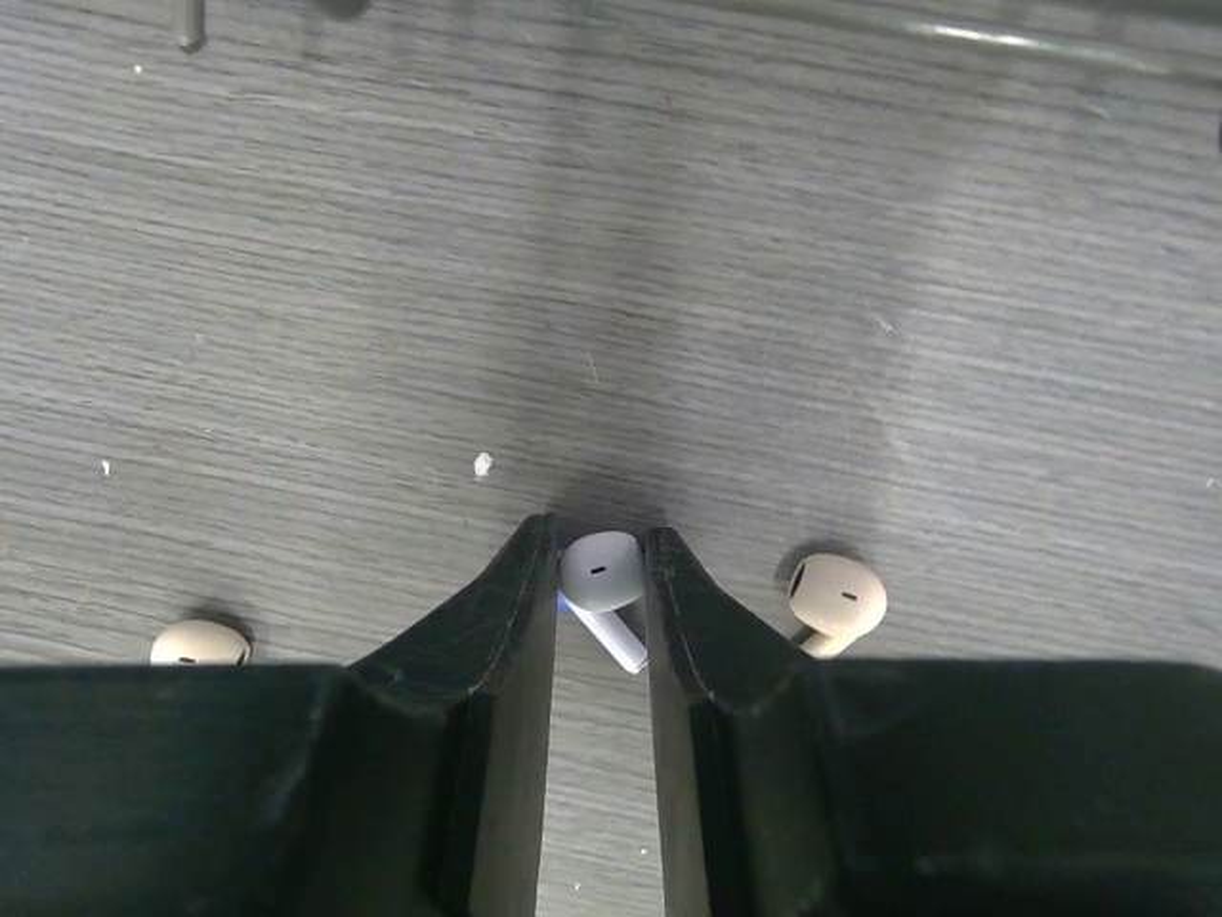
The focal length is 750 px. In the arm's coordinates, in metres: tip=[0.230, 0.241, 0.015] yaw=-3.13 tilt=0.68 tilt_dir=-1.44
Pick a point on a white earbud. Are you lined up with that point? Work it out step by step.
White earbud: at (606, 570)
Spot straight below the gripper: (600, 547)
Error right in the picture ≈ 0.002 m
Error up in the picture ≈ -0.002 m
Picture right, in the arm's axes = (cos(yaw), sin(yaw)) = (cos(-3.13), sin(-3.13)) = (-1.000, -0.012)
Picture up, in the arm's axes = (-sin(yaw), cos(yaw)) = (0.012, -1.000)
Move = error right · picture right + error up · picture up = 0.002 · (-1.000, -0.012) + (-0.002) · (0.012, -1.000) = (-0.002, 0.002) m
Goal = tip + move = (0.230, 0.241) + (-0.002, 0.002) = (0.228, 0.243) m
Distance to move = √((-0.002)² + 0.002²) = 0.003 m
Lined up (within 0.02 m)? 0.003 < 0.02, so yes
